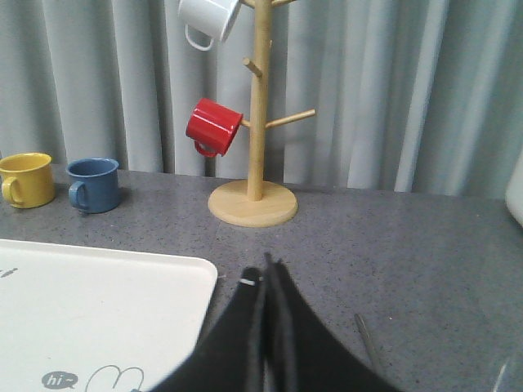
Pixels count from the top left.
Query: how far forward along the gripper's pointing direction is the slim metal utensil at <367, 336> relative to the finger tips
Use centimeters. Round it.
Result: ~24 cm
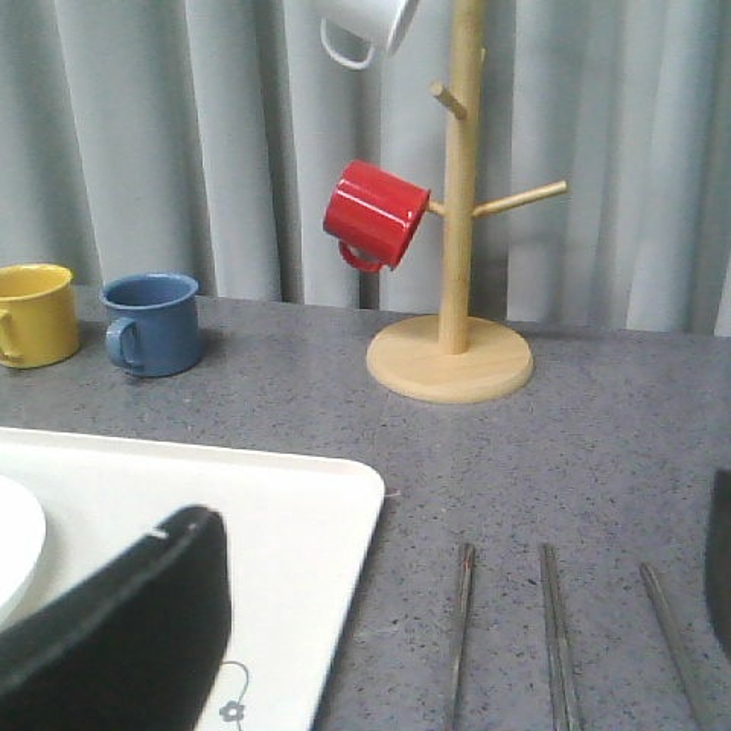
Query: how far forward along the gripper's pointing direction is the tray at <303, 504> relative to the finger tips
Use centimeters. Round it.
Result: ~32 cm
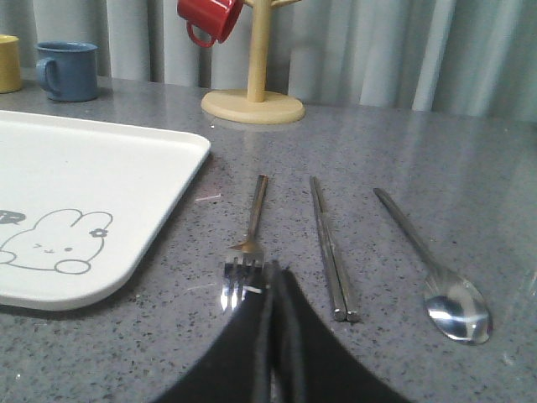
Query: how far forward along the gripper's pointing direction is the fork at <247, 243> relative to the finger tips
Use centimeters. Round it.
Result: ~15 cm
